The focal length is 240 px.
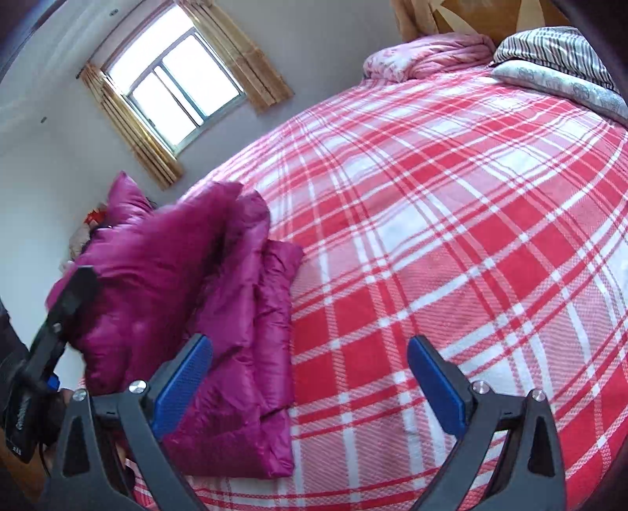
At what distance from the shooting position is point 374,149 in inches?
13.53

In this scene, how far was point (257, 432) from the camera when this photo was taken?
0.393 ft

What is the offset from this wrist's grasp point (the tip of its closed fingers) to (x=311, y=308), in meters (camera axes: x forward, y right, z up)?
(0.072, 0.003, 0.002)

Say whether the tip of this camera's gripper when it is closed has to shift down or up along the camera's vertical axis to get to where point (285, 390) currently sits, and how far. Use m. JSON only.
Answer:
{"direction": "down", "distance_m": 0.047}

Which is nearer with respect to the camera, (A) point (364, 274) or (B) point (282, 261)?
(A) point (364, 274)

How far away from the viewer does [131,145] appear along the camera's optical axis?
167.2 centimetres

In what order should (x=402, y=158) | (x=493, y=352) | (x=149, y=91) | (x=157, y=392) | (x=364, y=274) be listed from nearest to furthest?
(x=157, y=392) < (x=493, y=352) < (x=364, y=274) < (x=402, y=158) < (x=149, y=91)

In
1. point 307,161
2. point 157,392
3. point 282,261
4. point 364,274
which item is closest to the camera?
point 157,392

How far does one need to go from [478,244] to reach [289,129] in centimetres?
94.2

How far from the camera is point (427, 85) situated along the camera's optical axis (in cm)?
47.1

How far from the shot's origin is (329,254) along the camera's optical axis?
9.33 inches

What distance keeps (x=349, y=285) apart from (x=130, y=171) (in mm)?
2824

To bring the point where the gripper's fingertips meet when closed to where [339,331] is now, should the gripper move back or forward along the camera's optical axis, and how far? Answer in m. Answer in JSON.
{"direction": "forward", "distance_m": 0.043}

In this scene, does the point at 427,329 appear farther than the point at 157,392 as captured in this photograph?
Yes

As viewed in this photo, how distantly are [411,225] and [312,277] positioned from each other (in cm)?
10.4

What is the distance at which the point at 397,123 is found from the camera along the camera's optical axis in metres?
0.376

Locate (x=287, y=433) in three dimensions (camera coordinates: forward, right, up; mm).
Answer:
(131, -13, -109)

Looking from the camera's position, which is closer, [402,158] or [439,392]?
[439,392]

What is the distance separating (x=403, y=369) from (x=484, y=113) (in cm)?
41.5

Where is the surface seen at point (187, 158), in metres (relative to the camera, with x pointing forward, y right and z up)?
(1.997, -1.181, 1.078)

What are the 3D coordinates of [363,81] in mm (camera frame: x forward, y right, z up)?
(943, 291, 964)

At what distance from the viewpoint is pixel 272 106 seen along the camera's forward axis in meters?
1.744

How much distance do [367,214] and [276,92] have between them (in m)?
1.938

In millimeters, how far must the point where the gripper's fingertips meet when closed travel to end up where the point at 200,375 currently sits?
62

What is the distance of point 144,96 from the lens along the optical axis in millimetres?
1524

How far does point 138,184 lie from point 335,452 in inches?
113.54

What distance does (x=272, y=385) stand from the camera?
0.146 m
